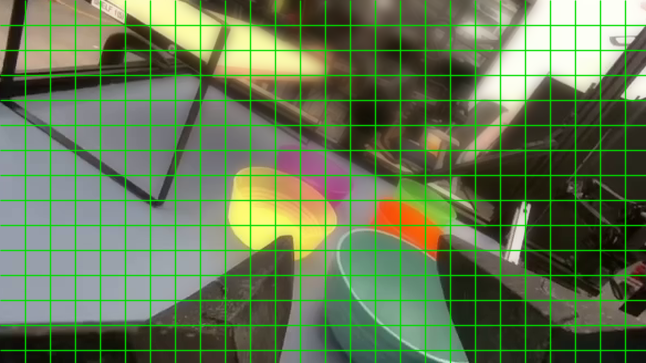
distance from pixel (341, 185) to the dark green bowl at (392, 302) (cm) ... 22.7
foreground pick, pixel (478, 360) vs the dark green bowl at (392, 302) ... pixel (478, 360)
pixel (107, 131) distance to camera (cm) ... 43.9
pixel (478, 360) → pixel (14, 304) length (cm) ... 27.6
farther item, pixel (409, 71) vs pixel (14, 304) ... pixel (409, 71)
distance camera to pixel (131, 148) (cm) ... 43.2
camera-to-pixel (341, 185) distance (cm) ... 57.0
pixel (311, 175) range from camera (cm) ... 56.8
